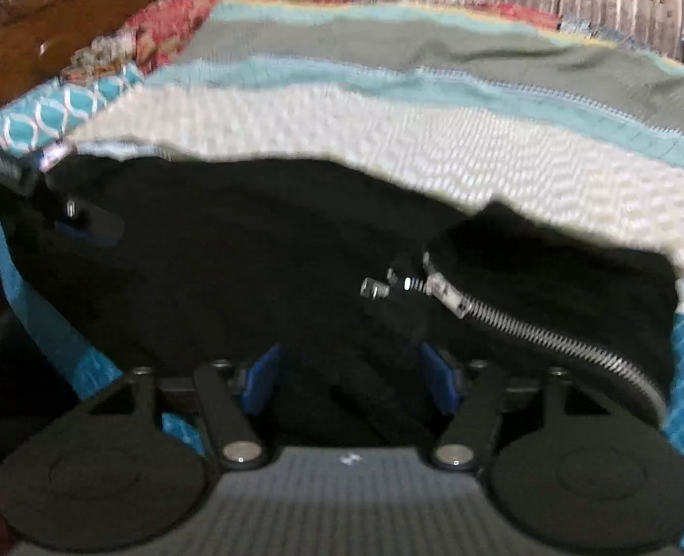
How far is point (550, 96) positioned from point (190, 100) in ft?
2.04

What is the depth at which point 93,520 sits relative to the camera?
1.31 inches

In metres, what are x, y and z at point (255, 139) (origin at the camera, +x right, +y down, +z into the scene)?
(-0.107, -0.169, 0.414)

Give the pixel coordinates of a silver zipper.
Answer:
(524, 329)

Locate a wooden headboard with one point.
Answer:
(66, 24)

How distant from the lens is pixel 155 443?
0.176ft

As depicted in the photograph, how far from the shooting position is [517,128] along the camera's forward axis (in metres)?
0.39

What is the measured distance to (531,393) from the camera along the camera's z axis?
7.5cm

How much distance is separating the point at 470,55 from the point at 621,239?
0.46m

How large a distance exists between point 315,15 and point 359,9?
0.11 meters

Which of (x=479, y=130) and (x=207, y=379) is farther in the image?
(x=479, y=130)

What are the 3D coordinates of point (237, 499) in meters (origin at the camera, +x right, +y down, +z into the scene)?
(-0.015, 0.032, 0.043)

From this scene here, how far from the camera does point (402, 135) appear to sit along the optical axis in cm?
39.3

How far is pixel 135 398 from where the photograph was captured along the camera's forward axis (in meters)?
0.07

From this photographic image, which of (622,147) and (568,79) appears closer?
(622,147)

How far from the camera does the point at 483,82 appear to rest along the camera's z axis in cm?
47.4

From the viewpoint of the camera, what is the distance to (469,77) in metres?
0.49

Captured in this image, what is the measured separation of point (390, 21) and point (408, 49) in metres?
0.14

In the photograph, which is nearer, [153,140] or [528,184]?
[528,184]
